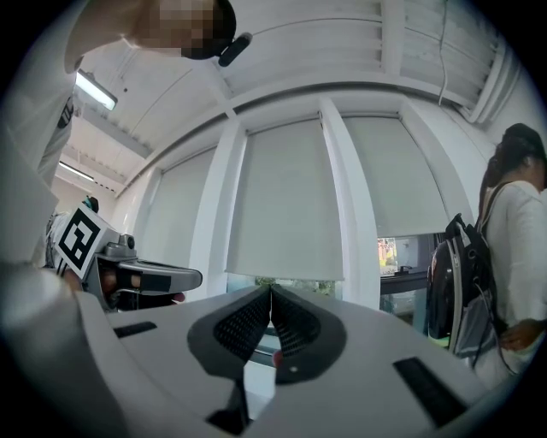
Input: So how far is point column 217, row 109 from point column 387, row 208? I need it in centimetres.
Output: 171.5 cm
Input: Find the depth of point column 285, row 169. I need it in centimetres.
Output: 91.1 cm
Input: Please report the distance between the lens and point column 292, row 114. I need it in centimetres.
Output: 101.7 cm
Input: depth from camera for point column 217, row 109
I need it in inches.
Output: 40.3 in
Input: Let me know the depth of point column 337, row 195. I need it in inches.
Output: 28.8 in
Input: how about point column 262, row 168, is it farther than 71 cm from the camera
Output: yes
